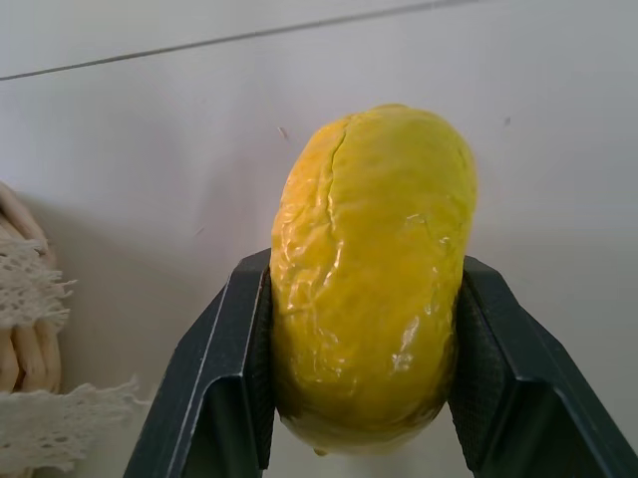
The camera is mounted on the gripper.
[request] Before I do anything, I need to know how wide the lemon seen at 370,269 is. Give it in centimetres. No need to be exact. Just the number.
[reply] 3
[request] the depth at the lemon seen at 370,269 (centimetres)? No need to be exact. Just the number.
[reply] 6
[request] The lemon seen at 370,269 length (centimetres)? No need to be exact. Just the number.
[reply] 7
